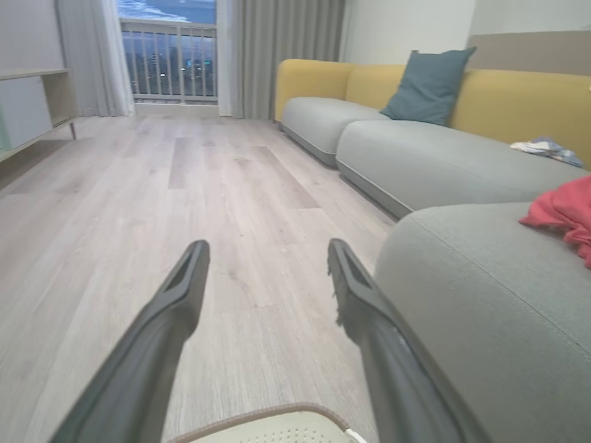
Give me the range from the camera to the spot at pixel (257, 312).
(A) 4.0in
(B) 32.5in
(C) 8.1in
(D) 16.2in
(B)
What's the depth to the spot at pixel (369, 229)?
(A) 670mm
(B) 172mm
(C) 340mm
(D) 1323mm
(D)
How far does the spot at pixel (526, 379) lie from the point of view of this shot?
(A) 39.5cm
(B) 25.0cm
(A)
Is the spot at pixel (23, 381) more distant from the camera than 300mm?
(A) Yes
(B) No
(A)
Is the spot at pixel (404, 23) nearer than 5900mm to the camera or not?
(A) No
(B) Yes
(B)
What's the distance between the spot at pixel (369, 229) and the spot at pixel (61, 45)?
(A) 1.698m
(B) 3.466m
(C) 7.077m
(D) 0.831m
(B)
